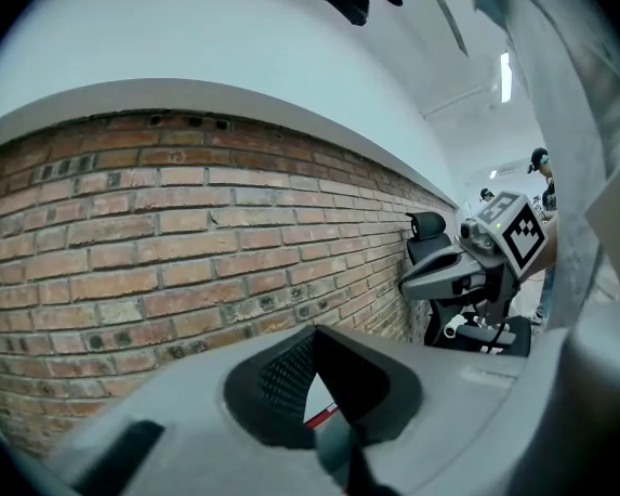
> Estimate the true distance between pixel 439,252 and pixel 421,162.
approximately 124.7 cm
> Can you tell how far pixel 279,309 is from the camera?
approximately 44.1 cm
> Estimate how far pixel 426,138 lies from pixel 226,219 in the physical scene.
approximately 233.1 cm
